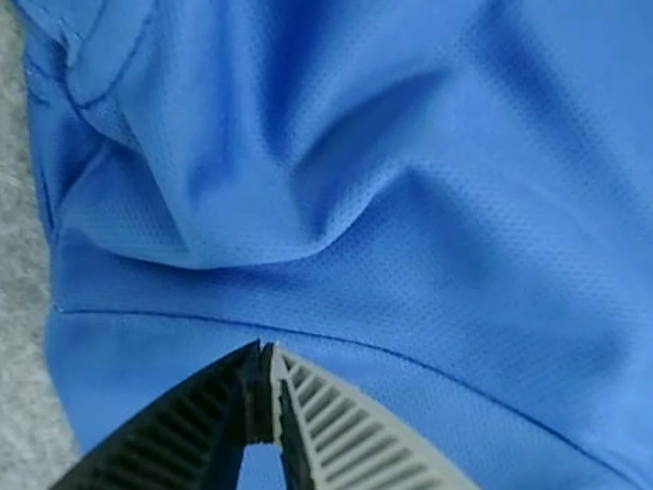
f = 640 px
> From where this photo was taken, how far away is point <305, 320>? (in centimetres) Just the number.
14.0
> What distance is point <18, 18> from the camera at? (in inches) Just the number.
5.0
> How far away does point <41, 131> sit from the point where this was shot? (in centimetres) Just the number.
13.1
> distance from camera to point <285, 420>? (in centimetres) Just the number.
11.4
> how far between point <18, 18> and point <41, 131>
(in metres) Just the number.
0.022
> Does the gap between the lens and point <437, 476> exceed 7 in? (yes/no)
no
